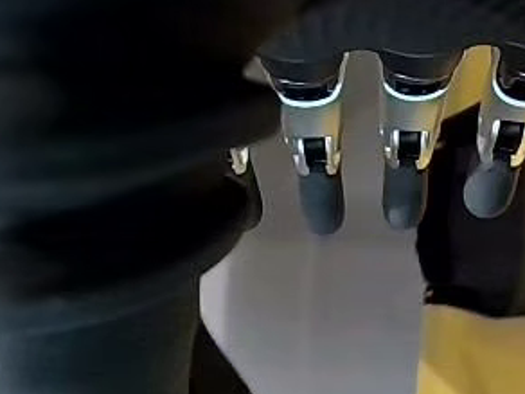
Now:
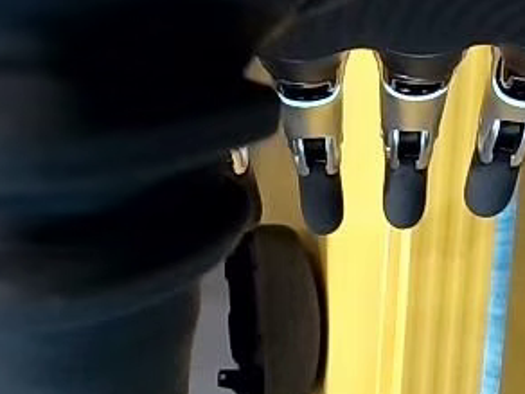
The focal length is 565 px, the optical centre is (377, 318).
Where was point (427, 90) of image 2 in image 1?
on the gripper
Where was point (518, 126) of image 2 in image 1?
on the gripper
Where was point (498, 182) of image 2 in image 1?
on the gripper
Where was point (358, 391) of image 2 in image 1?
out of view
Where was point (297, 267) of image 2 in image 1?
out of view
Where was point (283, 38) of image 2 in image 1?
on the gripper
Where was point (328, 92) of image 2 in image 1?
on the gripper
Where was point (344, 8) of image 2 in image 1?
on the gripper
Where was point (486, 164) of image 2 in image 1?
on the gripper
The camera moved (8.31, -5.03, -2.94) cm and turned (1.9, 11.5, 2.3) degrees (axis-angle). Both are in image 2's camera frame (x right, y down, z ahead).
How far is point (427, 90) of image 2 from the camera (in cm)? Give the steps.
Same point in image 1: it moves with the camera, so can't triangulate
Depth by eye ≈ 12.5 cm
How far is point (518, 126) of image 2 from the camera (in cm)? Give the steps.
Same point in image 1: it moves with the camera, so can't triangulate
Depth by eye ≈ 12.9 cm
